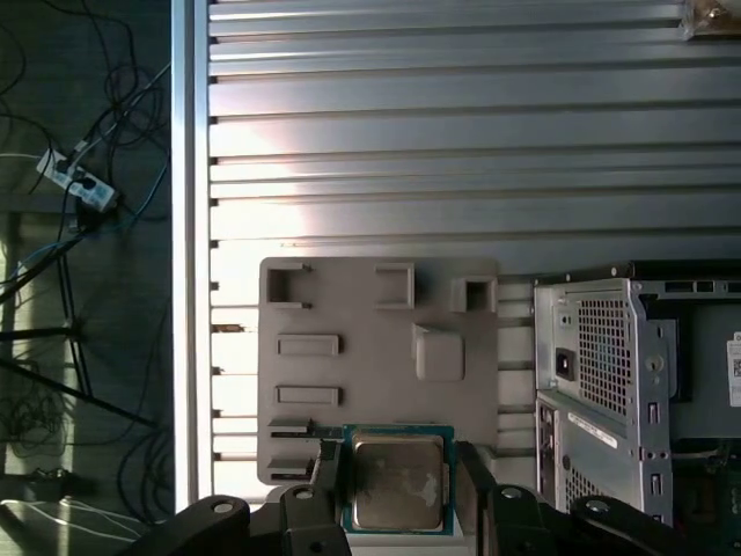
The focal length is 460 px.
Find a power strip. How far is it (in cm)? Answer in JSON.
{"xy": [98, 196], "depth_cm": 127.1}
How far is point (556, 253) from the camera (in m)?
0.422
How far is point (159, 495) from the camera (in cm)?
126.4
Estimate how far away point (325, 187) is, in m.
0.432
